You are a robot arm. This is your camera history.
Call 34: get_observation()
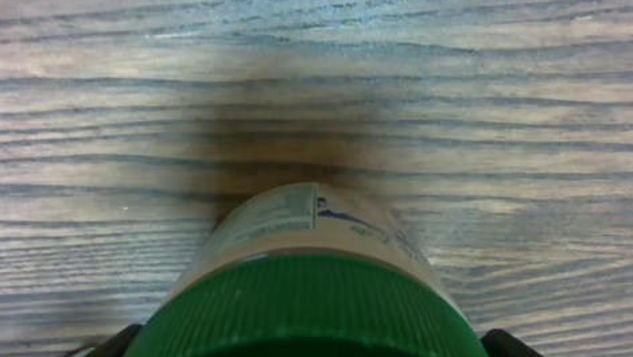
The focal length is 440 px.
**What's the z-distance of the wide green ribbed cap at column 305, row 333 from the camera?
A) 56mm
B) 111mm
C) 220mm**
A

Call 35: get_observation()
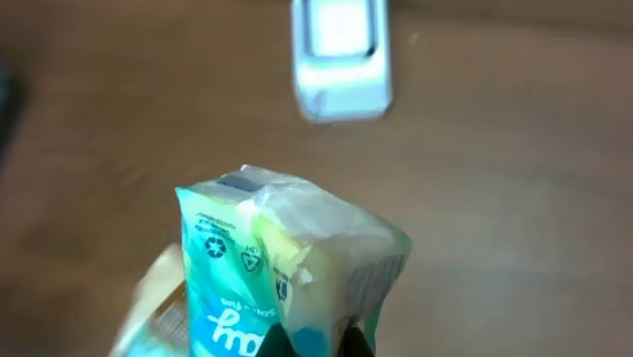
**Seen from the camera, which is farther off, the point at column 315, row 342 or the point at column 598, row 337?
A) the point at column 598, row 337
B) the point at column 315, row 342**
A

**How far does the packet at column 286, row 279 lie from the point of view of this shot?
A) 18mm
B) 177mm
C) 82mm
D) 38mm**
C

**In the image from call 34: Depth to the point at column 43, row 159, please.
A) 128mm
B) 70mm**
A

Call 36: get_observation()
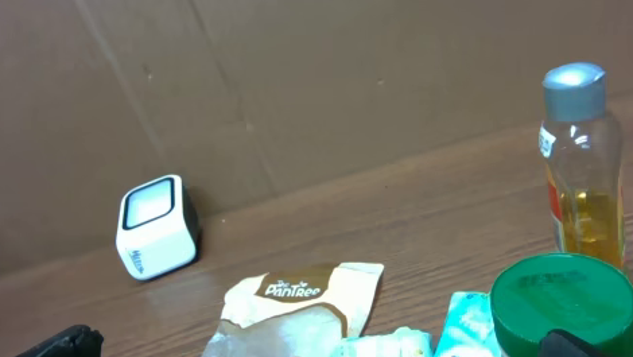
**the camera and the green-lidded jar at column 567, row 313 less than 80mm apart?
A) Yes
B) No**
B

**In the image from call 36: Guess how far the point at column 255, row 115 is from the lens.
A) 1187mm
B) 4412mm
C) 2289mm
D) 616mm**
D

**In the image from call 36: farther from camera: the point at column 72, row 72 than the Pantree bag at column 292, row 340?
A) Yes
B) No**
A

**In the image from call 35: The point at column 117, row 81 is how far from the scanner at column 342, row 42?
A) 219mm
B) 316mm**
B

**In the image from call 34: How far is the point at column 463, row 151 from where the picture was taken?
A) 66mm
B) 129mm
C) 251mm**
B

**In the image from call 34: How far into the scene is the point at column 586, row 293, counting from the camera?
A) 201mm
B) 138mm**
B

